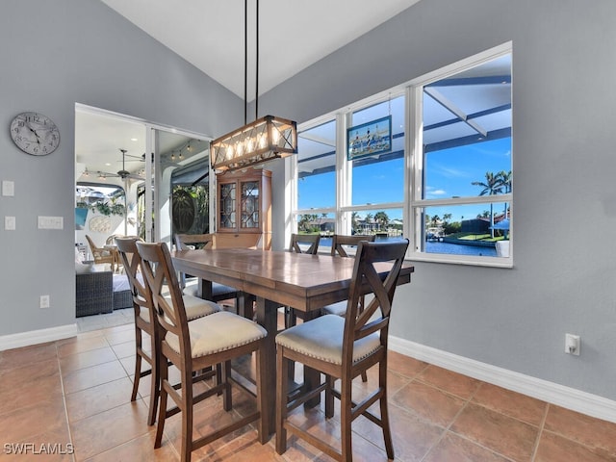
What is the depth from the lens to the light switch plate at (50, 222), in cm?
290.8
